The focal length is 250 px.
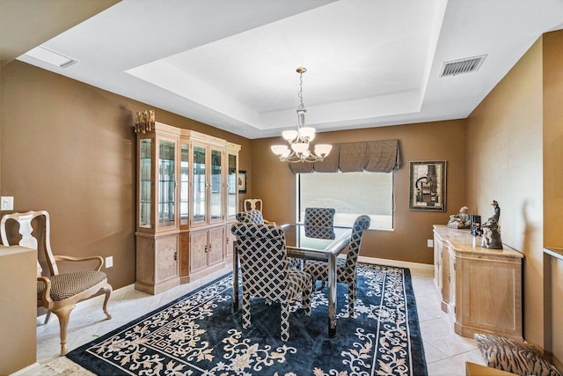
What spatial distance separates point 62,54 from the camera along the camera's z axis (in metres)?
2.23

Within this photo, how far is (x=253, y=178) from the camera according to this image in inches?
225

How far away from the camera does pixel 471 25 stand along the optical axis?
5.82ft

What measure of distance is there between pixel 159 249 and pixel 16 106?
6.52 ft

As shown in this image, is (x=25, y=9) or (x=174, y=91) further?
(x=174, y=91)

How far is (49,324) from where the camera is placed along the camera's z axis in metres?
2.43

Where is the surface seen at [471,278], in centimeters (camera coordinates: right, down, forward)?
(170, 81, 227)

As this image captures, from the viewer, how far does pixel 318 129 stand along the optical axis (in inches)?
189

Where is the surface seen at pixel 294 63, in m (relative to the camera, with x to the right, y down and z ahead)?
(0.15, -1.44, 2.95)

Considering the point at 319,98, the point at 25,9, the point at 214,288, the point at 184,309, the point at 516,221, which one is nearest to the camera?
the point at 25,9

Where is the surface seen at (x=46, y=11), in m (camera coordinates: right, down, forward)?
(-1.48, -1.10, 1.59)

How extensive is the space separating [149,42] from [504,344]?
350 cm

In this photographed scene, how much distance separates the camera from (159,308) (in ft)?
9.18

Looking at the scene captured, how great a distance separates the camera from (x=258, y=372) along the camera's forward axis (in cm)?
183

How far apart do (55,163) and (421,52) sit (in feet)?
13.0

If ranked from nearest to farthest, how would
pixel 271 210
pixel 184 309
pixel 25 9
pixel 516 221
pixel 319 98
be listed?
1. pixel 25 9
2. pixel 516 221
3. pixel 184 309
4. pixel 319 98
5. pixel 271 210

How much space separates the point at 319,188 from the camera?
516 cm

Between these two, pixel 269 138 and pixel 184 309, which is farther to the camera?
pixel 269 138

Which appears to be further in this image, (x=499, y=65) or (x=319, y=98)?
(x=319, y=98)

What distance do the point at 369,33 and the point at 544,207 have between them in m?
1.98

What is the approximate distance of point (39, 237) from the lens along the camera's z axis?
8.11ft

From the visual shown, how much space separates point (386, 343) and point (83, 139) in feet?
12.1

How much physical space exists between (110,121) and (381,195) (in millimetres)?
4312
